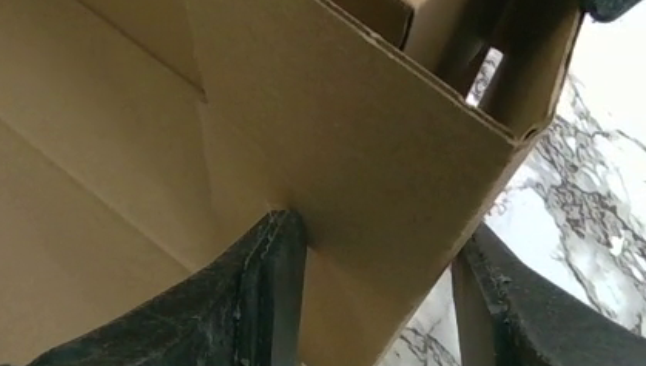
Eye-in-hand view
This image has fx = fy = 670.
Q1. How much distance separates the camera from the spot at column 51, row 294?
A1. 0.242 meters

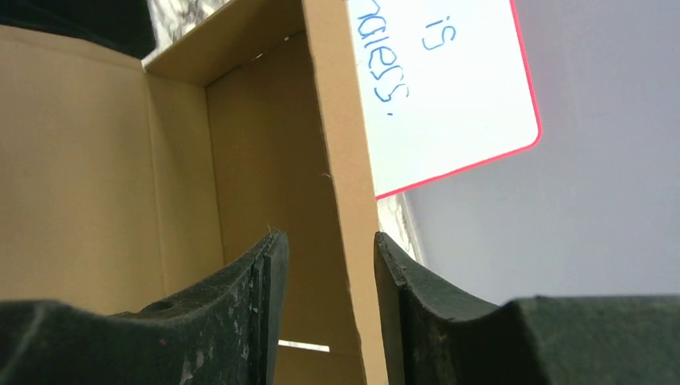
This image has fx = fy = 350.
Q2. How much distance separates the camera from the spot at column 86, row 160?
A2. 0.263 meters

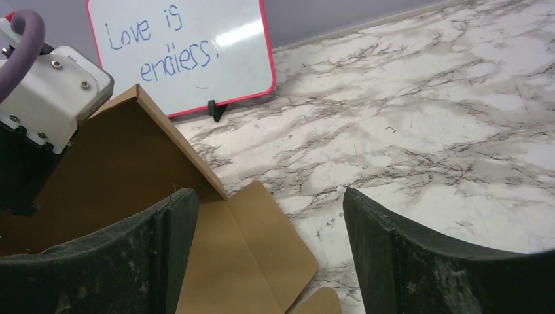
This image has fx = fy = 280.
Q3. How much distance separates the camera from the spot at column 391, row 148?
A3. 0.368 meters

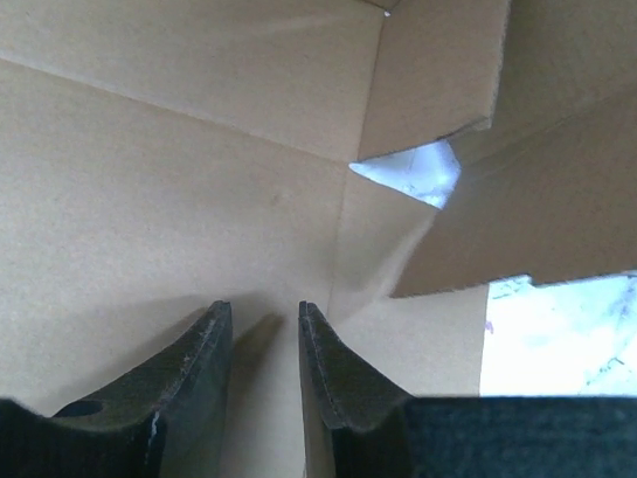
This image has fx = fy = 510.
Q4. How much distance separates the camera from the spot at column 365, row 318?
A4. 0.172 meters

